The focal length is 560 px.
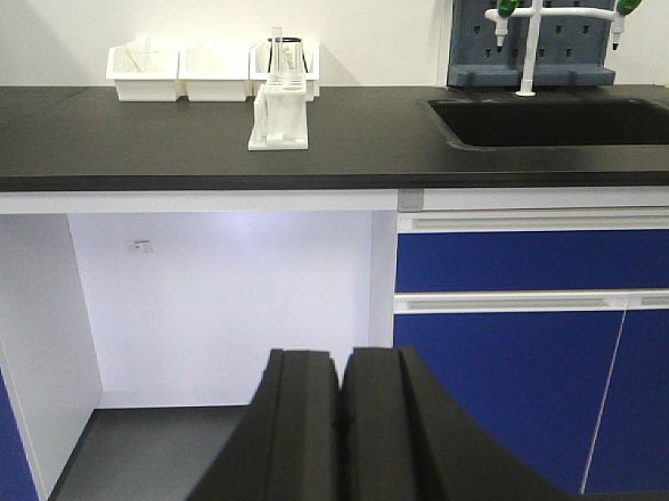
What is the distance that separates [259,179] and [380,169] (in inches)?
7.06

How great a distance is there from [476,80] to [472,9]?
178mm

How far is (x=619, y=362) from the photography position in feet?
3.25

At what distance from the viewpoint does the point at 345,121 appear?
1115mm

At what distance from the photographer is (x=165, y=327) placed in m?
1.32

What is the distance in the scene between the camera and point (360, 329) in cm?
132.7

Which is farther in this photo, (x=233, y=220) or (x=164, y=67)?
(x=164, y=67)

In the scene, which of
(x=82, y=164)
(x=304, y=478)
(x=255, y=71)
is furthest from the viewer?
(x=255, y=71)

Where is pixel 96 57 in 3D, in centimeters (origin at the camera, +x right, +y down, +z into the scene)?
(-60.8, -49.4, 144.9)

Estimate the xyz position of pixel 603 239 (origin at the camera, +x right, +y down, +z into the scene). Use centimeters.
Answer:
(42.4, -1.7, 89.4)

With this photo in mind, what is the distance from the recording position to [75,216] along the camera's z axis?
1.21m

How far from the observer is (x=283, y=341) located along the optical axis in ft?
4.41

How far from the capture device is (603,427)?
3.440 feet

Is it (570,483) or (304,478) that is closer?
(304,478)

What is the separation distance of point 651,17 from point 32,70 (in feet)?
5.26

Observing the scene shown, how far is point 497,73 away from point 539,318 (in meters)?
0.70

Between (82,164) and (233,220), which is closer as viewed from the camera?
(82,164)

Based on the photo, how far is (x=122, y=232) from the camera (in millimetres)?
1221

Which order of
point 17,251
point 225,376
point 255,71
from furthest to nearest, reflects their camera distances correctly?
point 225,376
point 255,71
point 17,251

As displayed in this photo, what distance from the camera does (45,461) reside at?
113.8cm

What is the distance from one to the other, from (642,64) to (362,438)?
1728mm

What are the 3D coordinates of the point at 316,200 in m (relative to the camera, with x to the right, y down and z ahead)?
(-0.027, -0.074, 0.839)

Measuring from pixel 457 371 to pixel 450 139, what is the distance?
405mm
